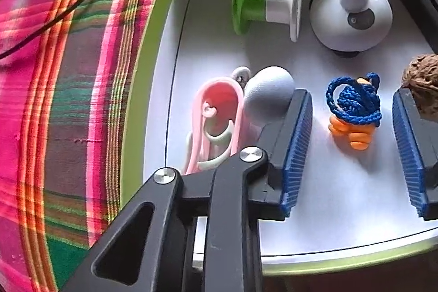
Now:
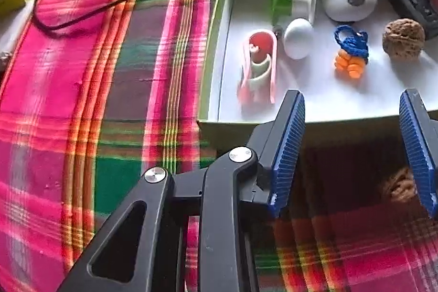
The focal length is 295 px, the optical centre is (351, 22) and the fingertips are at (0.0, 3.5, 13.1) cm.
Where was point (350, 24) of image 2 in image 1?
[353, 59]
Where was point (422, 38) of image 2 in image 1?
out of view
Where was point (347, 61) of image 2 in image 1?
[349, 128]
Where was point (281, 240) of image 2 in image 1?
out of view
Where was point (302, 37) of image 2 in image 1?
[275, 96]
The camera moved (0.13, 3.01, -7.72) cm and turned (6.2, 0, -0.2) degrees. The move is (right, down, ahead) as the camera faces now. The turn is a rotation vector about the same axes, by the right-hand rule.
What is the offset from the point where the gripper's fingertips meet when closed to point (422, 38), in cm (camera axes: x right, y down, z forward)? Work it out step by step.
Match in image 1: out of view, so can't triangulate
Depth ≈ 19.8 cm
Right of the camera = (x - centre x) × depth / focal length = (422 - 351) × 19.8 / 295 = 4.8 cm
Down from the camera = (y - centre y) × depth / focal length = (38 - 22) × 19.8 / 295 = 1.1 cm
Offset = (right, down, depth) - fingertips = (4.8, 1.1, 19.8) - (0.0, 3.5, 13.1) = (4.8, -2.4, 6.7) cm
Is that point where the fingertips would close? no
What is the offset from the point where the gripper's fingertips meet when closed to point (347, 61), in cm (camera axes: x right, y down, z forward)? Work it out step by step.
Match in image 1: (349, 128)
Lens distortion: small
Without the rotation = (349, 128) rotated by (-6.2, 0, 0.2) degrees = (348, 166)
Shift in y = 166 - 61 = 105 px
Pixels from centre = 166 - 22 = 144 px
Depth = (focal length × move down - pixels from centre × move ahead) / shift = (295 × 3.01 - 144 × (-7.72)) / 105 = (887.95 - (-1111.68)) / 105 = 1999.63 / 105 = 19.0 cm
Right of the camera = (x - centre x) × depth / focal length = (347 - 351) × 19.0 / 295 = -0.3 cm
Down from the camera = (y - centre y) × depth / focal length = (61 - 22) × 19.0 / 295 = 2.5 cm
Offset = (right, down, depth) - fingertips = (-0.3, 2.5, 19.0) - (0.0, 3.5, 13.1) = (-0.3, -1.0, 5.9) cm
Is that point where the fingertips would close? no
